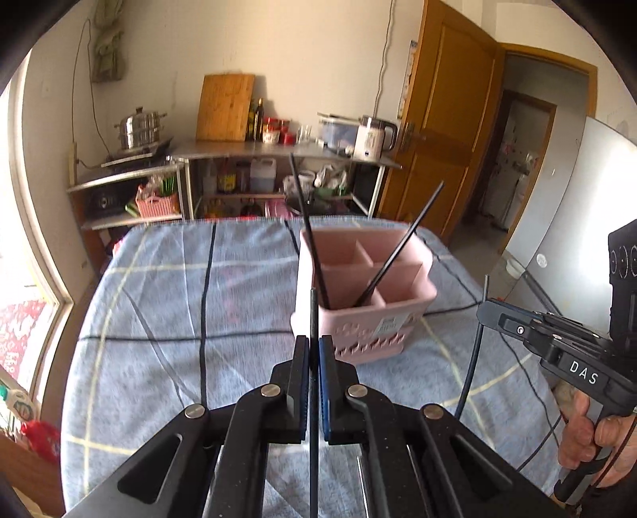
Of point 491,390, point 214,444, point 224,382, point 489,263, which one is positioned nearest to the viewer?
point 214,444

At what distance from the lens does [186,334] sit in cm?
28.7

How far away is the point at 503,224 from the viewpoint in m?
3.022

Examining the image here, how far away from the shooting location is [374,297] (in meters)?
0.261

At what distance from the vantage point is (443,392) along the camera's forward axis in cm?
27.3

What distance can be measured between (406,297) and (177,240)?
1.415 feet

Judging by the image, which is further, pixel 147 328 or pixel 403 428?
pixel 147 328

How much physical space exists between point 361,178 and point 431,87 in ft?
2.592

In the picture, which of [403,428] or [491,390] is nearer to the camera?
[403,428]

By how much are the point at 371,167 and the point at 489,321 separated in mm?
1452

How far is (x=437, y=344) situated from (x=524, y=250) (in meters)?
2.771

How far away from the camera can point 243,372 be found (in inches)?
10.44

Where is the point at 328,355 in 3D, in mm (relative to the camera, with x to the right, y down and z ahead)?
(6, 33, 102)

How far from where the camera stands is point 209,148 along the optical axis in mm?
1036

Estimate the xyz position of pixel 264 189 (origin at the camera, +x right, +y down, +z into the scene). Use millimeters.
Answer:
(-322, -559, 1436)

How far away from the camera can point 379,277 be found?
253mm

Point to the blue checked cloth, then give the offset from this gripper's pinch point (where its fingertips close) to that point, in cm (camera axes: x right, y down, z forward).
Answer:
[159, 318], offset (-22.3, 2.2, 16.4)

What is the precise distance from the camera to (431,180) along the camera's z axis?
56.07 inches
